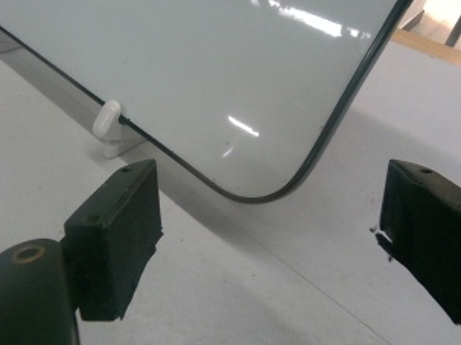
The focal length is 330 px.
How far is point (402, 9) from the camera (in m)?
0.135
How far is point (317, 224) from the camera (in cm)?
19.0
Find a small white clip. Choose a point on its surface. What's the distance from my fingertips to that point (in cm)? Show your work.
Where the fingertips would meet: at (267, 181), depth ≈ 11.2 cm
Small white clip: at (119, 139), depth ≈ 19.7 cm
Forward = object depth - fingertip depth = 19.7 - 11.2 = 8.5 cm
Right of the fingertips ≈ -8.1 cm
Down from the fingertips ≈ -2.0 cm
Straight-line distance = sqrt(forward^2 + right^2 + down^2) = sqrt(8.5^2 + (-8.1)^2 + (-2.0)^2) = 11.9 cm
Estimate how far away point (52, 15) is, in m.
0.228
